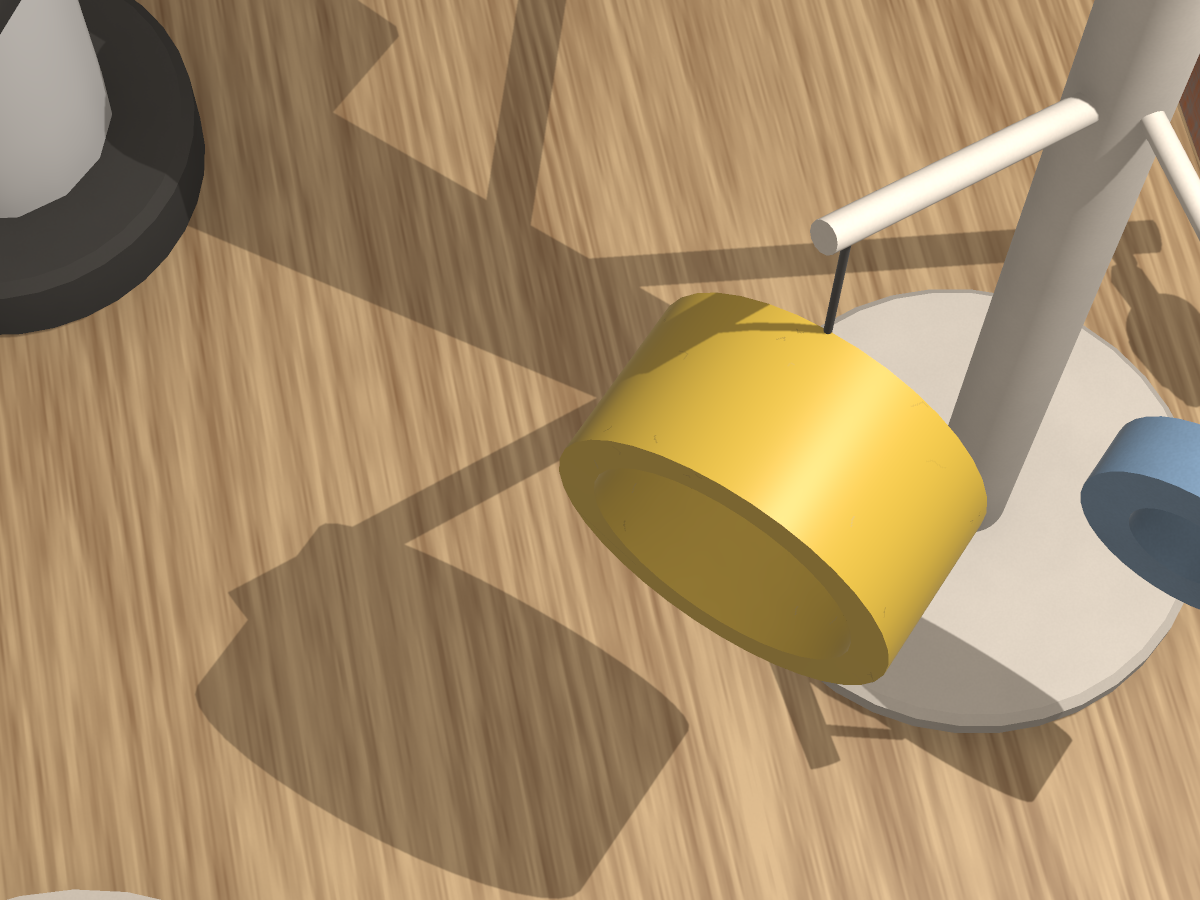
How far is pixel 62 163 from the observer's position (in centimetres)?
82.3

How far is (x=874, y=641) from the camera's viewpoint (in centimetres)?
59.2

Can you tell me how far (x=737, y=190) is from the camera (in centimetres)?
88.2

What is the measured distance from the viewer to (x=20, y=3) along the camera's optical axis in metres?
0.74

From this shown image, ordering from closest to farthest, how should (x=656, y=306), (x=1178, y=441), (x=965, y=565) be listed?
(x=1178, y=441), (x=965, y=565), (x=656, y=306)

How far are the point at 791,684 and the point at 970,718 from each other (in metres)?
0.06

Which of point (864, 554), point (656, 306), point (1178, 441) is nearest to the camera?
point (864, 554)

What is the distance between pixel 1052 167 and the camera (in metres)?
0.61

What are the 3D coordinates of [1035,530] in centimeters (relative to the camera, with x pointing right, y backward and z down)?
(14.5, -81.5, 2.7)

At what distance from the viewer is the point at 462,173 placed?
88.3 centimetres

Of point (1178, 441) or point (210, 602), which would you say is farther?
point (210, 602)

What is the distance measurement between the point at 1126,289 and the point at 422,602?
0.896 feet

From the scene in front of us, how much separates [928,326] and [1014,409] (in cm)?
12.5

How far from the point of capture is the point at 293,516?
2.721 ft

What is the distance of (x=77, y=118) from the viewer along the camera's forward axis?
0.81 metres

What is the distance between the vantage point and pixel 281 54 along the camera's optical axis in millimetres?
903

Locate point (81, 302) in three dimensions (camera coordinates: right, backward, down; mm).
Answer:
(-179, -844, -51)

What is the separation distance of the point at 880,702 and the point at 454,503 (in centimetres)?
15.9

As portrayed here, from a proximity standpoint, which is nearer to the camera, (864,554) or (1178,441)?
(864,554)

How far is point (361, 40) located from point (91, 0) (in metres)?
0.10

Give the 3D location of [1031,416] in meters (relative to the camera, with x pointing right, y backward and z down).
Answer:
(0.129, -0.731, -0.010)

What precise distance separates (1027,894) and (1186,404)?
0.606 feet
